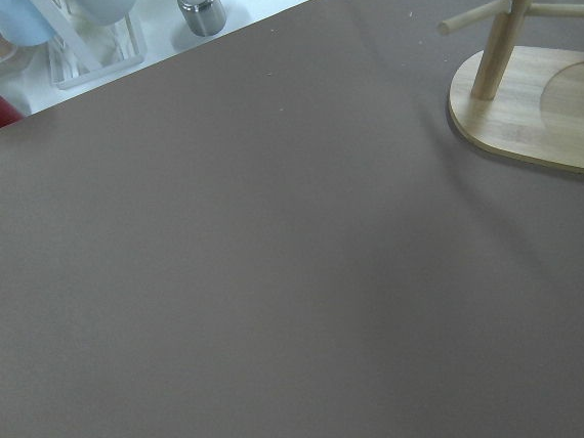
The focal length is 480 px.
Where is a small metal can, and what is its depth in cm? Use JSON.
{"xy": [199, 1], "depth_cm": 68.2}
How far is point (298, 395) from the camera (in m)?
0.412
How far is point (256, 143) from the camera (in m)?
0.505
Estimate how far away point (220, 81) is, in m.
0.538
